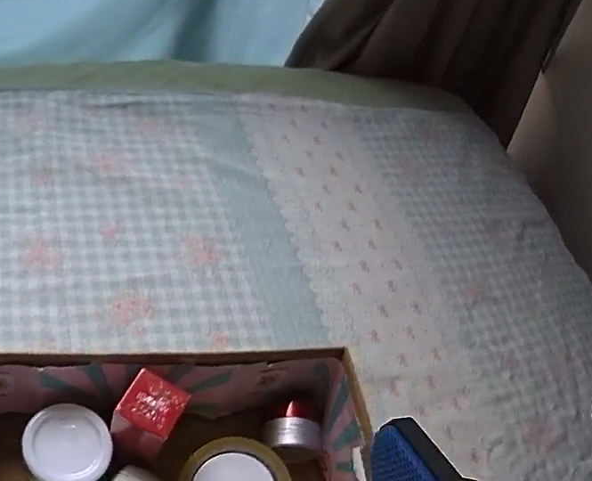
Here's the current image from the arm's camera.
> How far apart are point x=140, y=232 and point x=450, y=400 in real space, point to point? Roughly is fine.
approximately 39 centimeters
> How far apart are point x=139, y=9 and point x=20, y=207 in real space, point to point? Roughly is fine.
approximately 54 centimeters
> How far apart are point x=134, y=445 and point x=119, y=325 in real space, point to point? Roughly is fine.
approximately 15 centimeters
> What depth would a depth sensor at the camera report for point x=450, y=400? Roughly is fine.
approximately 57 centimeters
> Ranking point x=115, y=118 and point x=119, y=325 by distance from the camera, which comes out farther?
point x=115, y=118
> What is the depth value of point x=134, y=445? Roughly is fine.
approximately 37 centimeters
